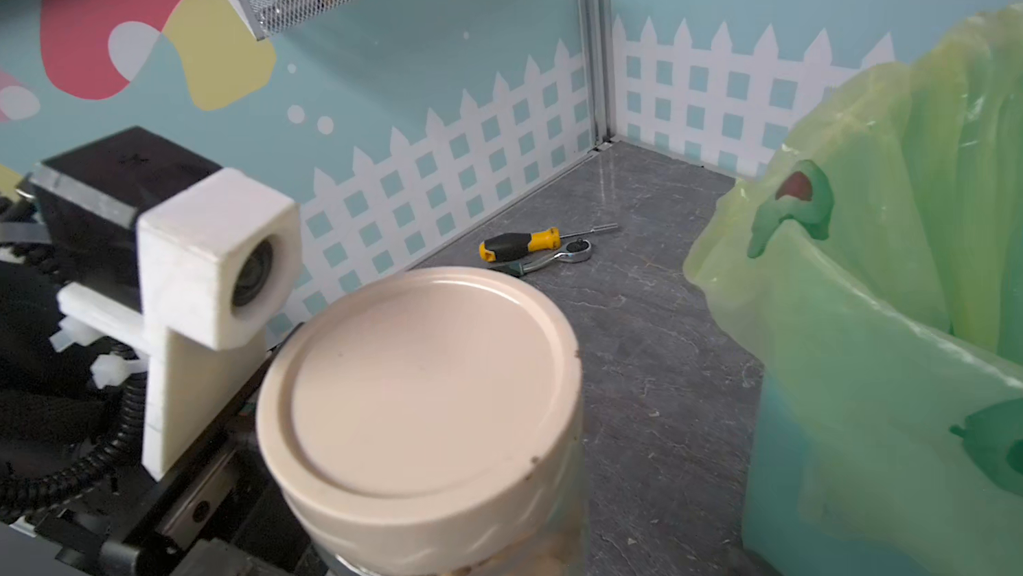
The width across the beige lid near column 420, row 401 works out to 7.2 centimeters.
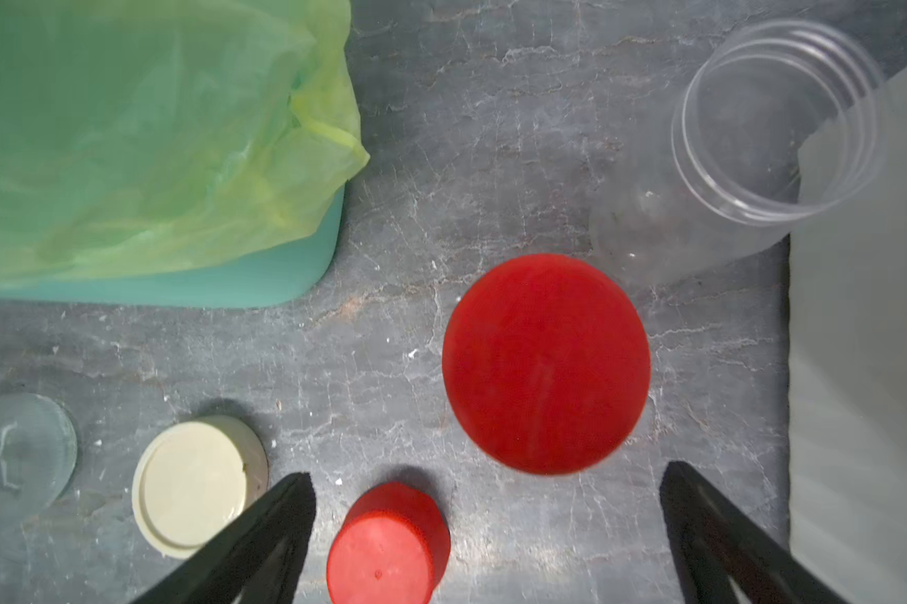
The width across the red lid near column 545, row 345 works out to 6.4 centimeters.
